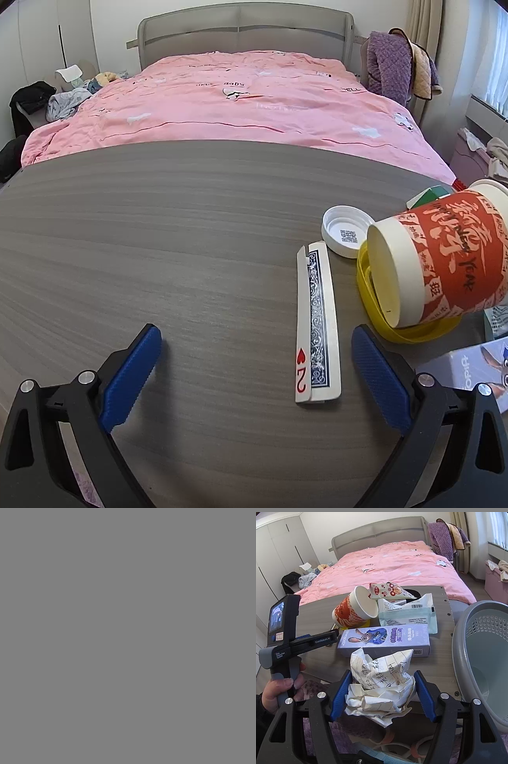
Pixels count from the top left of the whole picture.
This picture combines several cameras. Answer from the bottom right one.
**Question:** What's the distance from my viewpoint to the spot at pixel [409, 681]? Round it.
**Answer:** 9 centimetres from the camera.

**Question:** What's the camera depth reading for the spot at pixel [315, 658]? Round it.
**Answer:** 24 centimetres, roughly.

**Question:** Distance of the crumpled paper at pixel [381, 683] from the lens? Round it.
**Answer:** Estimated at 9 centimetres.

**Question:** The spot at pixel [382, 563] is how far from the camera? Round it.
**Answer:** Looks like 86 centimetres.

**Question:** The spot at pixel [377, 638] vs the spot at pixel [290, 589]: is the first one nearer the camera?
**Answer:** yes

